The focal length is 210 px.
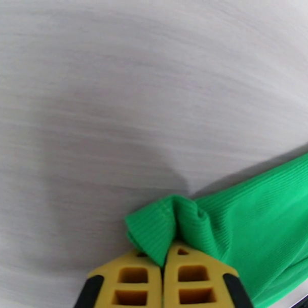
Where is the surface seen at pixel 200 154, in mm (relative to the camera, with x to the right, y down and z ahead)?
(18, 0, 82)

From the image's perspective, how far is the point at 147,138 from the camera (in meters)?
0.074

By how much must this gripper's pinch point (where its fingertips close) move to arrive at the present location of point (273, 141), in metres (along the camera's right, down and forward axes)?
(0.056, -0.053, 0.001)

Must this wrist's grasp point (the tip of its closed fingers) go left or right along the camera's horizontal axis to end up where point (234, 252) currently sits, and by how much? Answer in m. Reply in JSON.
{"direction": "right", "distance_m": 0.043}

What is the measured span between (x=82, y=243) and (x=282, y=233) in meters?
0.126

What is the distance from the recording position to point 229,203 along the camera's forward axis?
0.289ft

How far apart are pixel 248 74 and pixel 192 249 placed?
75 mm

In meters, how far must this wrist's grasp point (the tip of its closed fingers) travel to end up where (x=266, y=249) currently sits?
0.080

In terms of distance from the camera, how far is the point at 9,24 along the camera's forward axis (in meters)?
0.047

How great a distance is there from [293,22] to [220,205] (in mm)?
104

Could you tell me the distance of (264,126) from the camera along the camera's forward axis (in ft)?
0.286

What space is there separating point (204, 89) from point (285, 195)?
0.079m

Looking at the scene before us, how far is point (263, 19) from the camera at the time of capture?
2.80 inches

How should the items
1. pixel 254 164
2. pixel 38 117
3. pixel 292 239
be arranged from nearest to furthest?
pixel 38 117, pixel 254 164, pixel 292 239

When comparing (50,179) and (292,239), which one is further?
(292,239)

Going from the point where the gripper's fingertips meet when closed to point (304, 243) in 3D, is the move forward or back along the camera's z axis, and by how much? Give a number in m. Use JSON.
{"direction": "forward", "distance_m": 0.038}

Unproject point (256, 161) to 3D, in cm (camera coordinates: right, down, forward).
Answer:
(4.8, 0.4, 9.2)

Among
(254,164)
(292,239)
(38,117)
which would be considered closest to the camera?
(38,117)

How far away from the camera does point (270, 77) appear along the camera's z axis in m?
0.081

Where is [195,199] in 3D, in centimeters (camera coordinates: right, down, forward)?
(1.8, 1.9, 8.8)

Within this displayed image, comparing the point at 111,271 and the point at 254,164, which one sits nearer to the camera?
the point at 111,271

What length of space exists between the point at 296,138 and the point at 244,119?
0.143ft

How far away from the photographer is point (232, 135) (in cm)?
8.4

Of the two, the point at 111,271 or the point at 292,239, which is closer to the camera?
the point at 111,271

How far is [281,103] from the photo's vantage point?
8.7cm

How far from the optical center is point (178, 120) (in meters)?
0.075

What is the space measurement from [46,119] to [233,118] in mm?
70
